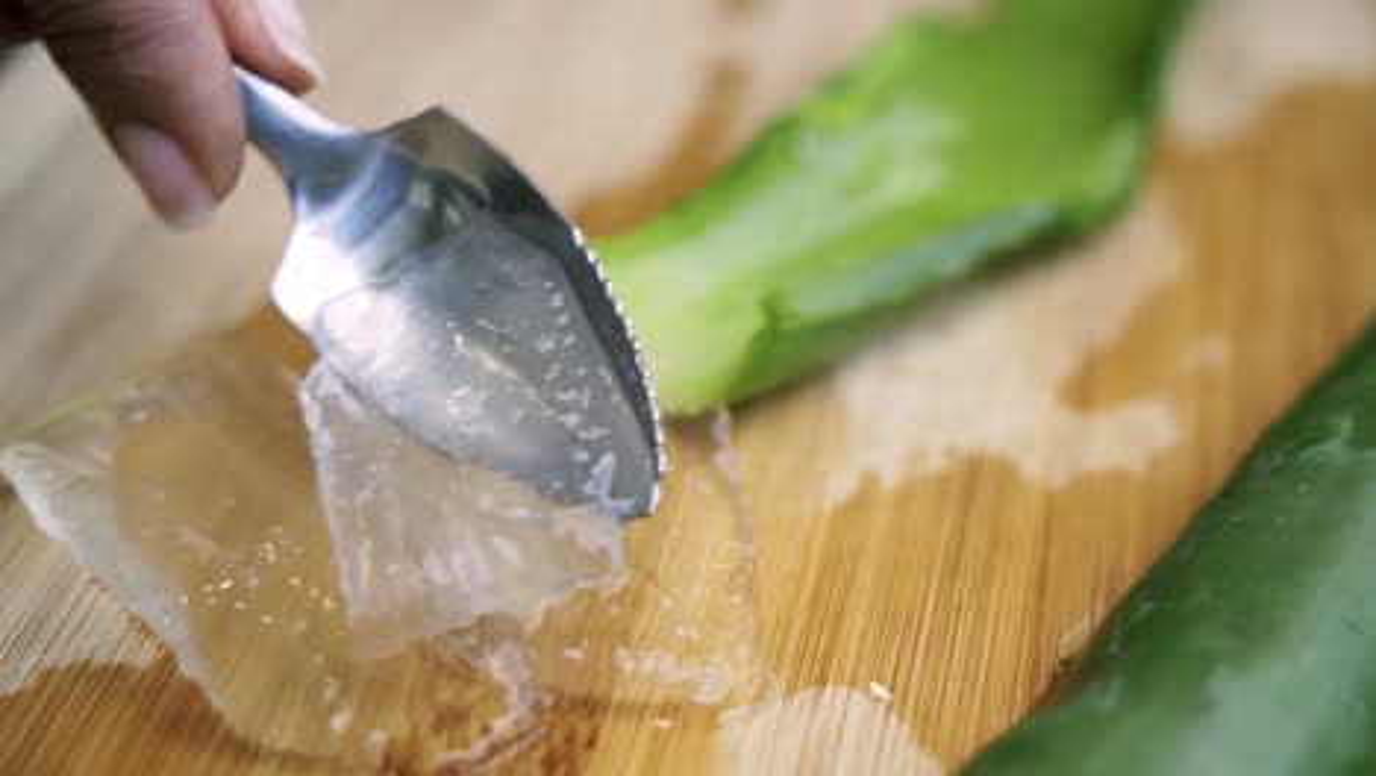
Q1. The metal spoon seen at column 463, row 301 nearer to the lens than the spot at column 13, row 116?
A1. yep

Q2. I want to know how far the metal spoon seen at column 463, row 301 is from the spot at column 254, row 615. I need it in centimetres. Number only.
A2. 3.9

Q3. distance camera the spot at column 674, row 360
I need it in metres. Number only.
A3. 0.278

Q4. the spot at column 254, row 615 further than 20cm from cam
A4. yep

